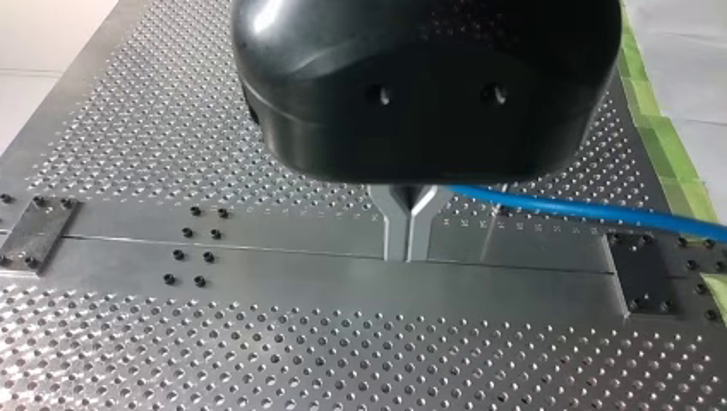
<question>At what distance from the camera does the spot at [631, 105] appear (inches)?</question>
<answer>28.1</answer>
<question>Give me the range from the camera to the spot at [194, 168]. Use inches.</question>
<answer>24.3</answer>
<question>In three-dimensional space, how far apart are the spot at [160, 112] and the spot at [194, 168] (inches)?</question>
<answer>4.9</answer>
<question>Where along the depth axis is the spot at [573, 346], counting from the camera (inches)?</question>
<answer>18.8</answer>
<question>quick check: the spot at [686, 357] or the spot at [234, 101] closer to cam?</question>
<answer>spot at [686, 357]</answer>
<question>Work out how far the spot at [631, 105] is from the spot at [182, 268]. Use inches.</question>
<answer>24.1</answer>
<question>What's the distance from my viewpoint to the spot at [182, 268] (inches)?</question>
<answer>20.6</answer>
<question>what depth is the spot at [160, 112] at
Use inches.</question>
<answer>26.9</answer>
